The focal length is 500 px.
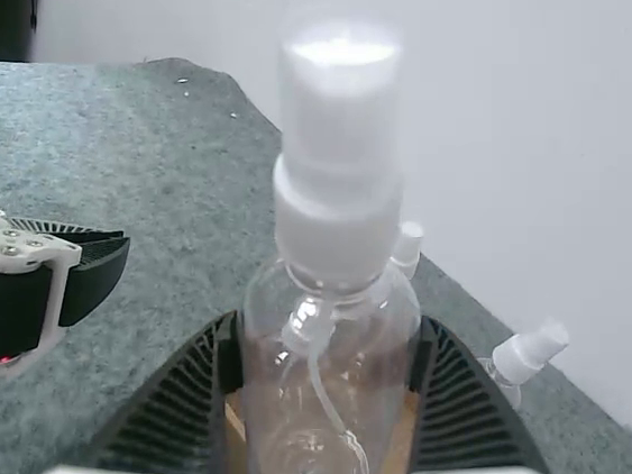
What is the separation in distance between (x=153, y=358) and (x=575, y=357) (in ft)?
1.236

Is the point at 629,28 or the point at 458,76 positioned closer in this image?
the point at 629,28

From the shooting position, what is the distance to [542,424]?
1.336 ft

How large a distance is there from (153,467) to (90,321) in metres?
0.291

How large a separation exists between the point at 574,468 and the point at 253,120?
499mm

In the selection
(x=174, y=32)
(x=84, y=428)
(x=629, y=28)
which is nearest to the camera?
(x=84, y=428)

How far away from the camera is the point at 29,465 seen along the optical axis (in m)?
0.271

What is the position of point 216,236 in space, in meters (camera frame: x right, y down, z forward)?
(-0.088, -0.001, 0.449)

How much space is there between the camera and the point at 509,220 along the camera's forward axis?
48.0 centimetres

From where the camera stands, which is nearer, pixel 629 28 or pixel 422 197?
pixel 629 28

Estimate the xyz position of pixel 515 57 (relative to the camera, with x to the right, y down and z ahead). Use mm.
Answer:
(179, -161, 445)

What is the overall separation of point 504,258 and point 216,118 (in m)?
0.370

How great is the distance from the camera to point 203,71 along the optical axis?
69.5 centimetres

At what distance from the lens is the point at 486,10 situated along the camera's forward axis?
0.457m

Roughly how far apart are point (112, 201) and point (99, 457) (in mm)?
391

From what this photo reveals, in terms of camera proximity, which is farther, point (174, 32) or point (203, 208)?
point (174, 32)

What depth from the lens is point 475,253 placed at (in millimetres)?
515

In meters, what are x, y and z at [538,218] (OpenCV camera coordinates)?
(0.206, -0.017, 0.460)

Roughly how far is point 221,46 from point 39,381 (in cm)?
54.5

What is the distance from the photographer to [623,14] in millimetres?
384

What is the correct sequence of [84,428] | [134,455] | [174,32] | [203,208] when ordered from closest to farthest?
[134,455] < [84,428] < [203,208] < [174,32]

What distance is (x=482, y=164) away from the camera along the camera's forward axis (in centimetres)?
48.4

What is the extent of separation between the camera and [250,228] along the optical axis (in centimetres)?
47.4
